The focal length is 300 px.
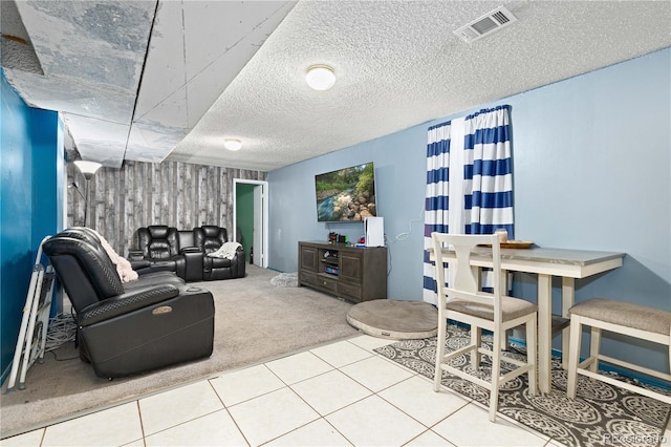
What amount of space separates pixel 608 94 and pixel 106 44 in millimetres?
3382

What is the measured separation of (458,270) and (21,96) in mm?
3496

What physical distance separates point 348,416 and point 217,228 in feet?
17.1

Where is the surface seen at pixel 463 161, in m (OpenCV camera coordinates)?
(1.30, -0.63, 3.07)

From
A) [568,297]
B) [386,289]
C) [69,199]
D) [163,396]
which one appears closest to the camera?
[163,396]

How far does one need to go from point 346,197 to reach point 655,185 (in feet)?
10.3

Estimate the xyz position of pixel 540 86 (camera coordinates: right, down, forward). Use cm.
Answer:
(177, -118, 261)

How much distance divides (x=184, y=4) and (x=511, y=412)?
2.68 metres

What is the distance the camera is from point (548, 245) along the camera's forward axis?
257cm

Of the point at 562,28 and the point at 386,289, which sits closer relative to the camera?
the point at 562,28

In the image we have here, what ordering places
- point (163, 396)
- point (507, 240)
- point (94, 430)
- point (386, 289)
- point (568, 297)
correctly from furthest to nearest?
1. point (386, 289)
2. point (507, 240)
3. point (568, 297)
4. point (163, 396)
5. point (94, 430)

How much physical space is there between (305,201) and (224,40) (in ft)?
13.6

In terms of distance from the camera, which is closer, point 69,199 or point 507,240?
point 507,240

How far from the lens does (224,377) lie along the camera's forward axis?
2.06m

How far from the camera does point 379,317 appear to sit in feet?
10.1

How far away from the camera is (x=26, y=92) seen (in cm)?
230

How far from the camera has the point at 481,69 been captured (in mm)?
2342

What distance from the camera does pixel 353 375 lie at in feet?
6.91

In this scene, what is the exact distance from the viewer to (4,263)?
2.04 metres

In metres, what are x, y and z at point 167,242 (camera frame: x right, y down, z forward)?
(-3.12, 0.36, 5.62)

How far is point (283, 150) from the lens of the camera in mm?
5062

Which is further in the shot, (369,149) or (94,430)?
(369,149)

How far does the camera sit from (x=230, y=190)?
6.74 m
